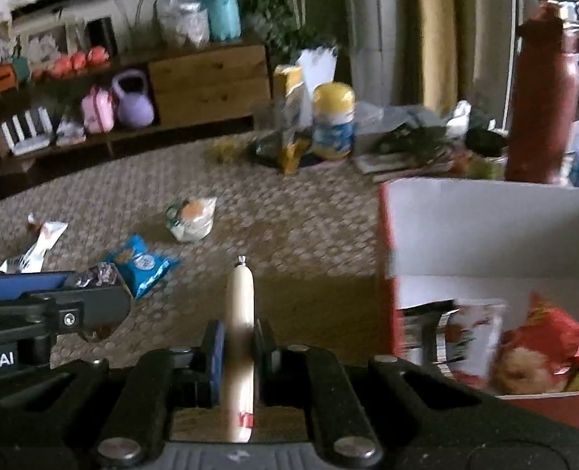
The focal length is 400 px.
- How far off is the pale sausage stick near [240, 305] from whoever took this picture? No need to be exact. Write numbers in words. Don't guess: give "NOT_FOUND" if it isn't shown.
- one hundred twenty-eight millimetres
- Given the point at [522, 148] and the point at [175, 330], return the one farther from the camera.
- the point at [522, 148]
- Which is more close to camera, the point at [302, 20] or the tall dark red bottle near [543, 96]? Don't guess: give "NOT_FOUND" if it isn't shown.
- the tall dark red bottle near [543, 96]
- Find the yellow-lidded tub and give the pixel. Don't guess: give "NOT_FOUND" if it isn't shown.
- [333, 120]
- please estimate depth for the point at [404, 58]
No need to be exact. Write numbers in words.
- one thousand five hundred eighty-one millimetres
